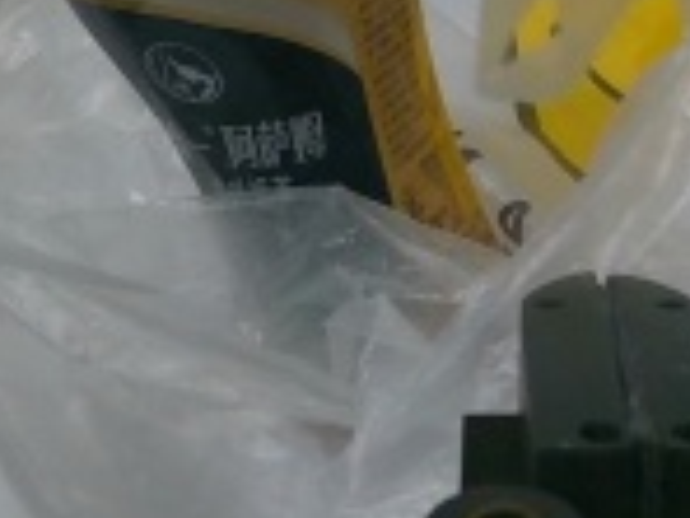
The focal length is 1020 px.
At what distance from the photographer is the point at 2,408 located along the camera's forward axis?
0.265 metres

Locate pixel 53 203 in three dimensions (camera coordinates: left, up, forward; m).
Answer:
(0.087, 0.017, 0.329)

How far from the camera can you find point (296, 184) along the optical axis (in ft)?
0.596

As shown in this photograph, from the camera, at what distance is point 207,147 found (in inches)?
7.06

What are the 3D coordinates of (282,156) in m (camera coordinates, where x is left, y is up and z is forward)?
(0.010, 0.017, 0.176)

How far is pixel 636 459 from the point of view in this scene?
3.04 inches

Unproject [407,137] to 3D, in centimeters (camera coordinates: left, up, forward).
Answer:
(-1.2, 2.2, 18.4)

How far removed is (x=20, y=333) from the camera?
27.9 cm

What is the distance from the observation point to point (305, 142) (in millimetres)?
174

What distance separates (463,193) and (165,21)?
0.235ft

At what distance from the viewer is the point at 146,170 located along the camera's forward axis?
12.87 inches

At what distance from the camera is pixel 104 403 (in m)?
0.248

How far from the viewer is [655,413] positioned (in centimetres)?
8.0
